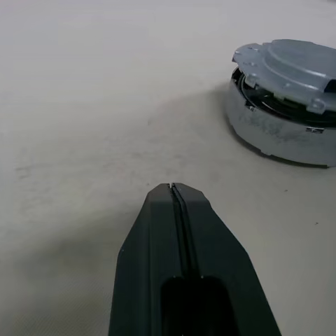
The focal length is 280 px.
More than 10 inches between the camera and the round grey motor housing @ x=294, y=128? No
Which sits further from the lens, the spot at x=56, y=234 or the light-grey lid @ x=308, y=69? The light-grey lid @ x=308, y=69
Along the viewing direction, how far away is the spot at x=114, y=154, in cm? 16.2 centimetres
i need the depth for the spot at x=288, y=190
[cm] 14.8 centimetres
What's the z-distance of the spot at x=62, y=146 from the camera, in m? 0.166 metres
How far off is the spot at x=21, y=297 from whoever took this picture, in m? 0.101 metres
